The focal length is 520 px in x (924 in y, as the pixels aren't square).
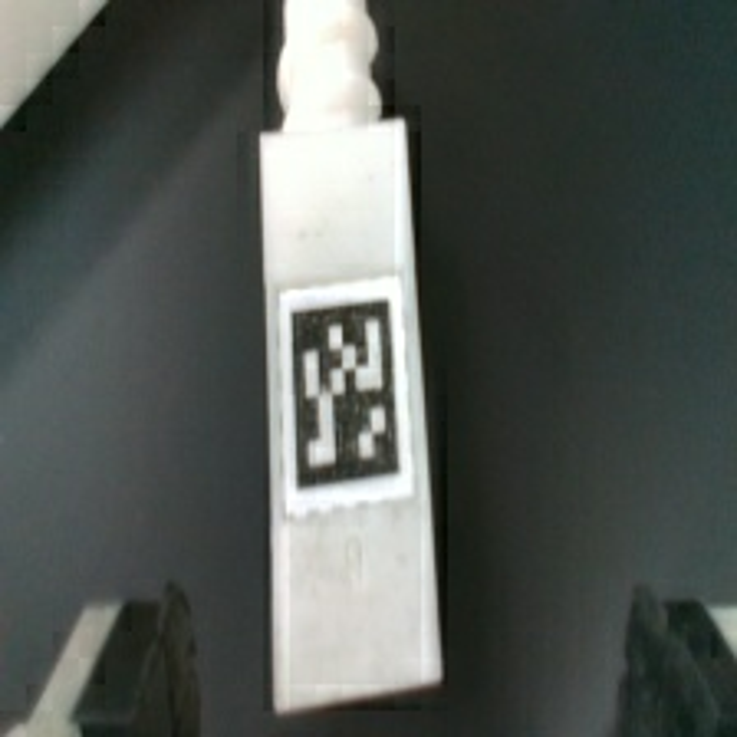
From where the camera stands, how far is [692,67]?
154 millimetres

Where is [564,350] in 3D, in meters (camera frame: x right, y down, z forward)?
(0.050, -0.002, 0.138)

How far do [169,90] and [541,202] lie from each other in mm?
104

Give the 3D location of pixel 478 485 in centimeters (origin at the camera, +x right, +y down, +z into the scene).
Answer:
(2.7, 1.7, 13.1)

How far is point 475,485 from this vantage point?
0.131 meters

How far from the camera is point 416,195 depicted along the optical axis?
0.143 metres

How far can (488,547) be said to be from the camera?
12.9 centimetres

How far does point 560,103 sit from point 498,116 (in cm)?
1.8

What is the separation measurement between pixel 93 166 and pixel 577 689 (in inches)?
5.72

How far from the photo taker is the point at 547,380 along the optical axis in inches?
5.36

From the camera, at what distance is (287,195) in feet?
0.344

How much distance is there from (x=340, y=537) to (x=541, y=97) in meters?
0.097

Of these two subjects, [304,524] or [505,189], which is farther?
[505,189]

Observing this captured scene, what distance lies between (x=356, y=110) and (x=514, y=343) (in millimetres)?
55

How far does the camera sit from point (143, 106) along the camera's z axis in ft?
0.470

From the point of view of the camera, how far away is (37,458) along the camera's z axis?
5.00 inches

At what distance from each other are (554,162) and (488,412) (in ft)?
0.151

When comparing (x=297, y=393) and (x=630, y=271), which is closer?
(x=297, y=393)

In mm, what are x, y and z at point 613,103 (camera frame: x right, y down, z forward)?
(69, -42, 150)

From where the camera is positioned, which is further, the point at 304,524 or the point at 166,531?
the point at 166,531

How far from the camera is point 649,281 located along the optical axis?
5.61 inches
